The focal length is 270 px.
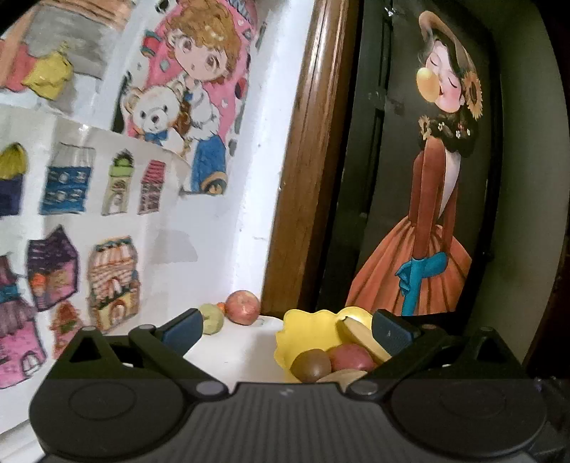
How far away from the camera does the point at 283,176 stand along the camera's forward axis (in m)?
0.497

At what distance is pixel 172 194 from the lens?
0.309 metres

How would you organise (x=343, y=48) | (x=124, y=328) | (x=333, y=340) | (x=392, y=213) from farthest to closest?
(x=392, y=213) > (x=343, y=48) > (x=333, y=340) > (x=124, y=328)

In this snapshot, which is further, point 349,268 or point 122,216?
point 349,268

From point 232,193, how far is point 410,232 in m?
0.594

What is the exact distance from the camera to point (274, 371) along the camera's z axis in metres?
0.363

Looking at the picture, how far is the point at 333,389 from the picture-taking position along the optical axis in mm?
57

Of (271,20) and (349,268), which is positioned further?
(349,268)

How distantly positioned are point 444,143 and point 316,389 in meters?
0.963

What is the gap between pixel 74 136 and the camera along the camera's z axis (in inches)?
6.00

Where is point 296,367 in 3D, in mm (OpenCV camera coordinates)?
(13, 151, 309)

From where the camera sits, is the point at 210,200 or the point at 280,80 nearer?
the point at 210,200

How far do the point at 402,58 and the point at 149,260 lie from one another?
2.996 ft

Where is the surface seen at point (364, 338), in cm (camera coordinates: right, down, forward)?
(10.8, 12.7, 34.0)

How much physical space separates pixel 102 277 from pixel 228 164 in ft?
0.927

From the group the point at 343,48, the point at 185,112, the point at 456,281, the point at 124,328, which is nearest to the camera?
the point at 124,328

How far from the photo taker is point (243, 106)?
412mm

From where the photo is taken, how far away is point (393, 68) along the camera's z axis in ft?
2.117

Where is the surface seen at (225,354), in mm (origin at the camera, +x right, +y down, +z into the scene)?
(-95, 167, 382)

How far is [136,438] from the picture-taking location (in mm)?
37

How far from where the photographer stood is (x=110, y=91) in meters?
0.173

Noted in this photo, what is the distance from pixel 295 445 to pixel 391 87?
87.4 cm

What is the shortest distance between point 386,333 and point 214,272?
1.297 ft
